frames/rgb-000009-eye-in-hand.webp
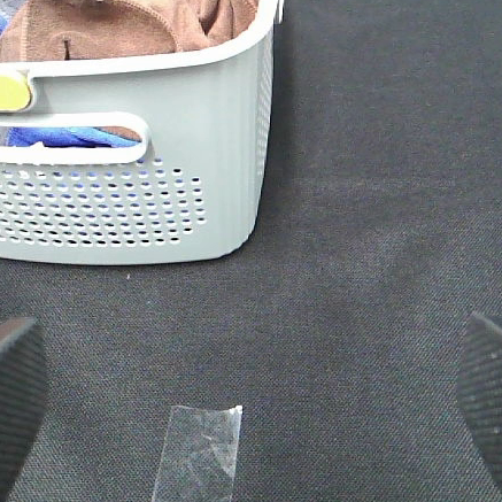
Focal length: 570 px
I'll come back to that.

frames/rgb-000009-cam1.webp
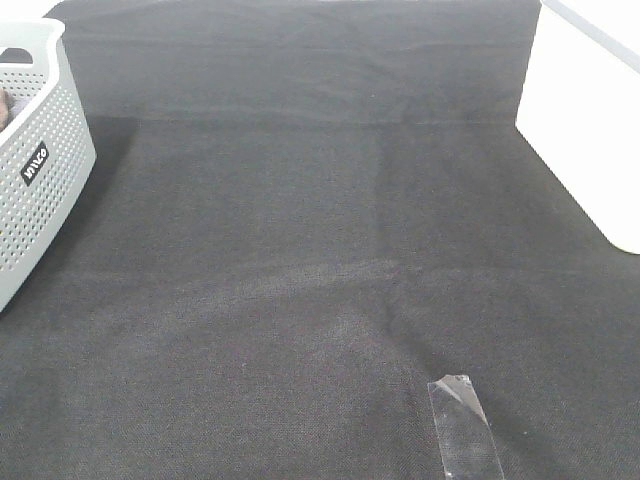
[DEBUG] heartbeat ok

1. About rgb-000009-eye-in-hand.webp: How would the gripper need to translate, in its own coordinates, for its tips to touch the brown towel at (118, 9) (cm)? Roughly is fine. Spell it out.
Left: ten centimetres, up: six centimetres, forward: thirty-seven centimetres
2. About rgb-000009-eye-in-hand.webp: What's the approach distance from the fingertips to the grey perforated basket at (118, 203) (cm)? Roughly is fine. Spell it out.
Twenty-four centimetres
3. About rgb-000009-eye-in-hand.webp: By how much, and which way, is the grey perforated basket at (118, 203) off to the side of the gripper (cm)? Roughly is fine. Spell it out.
Left: eight centimetres
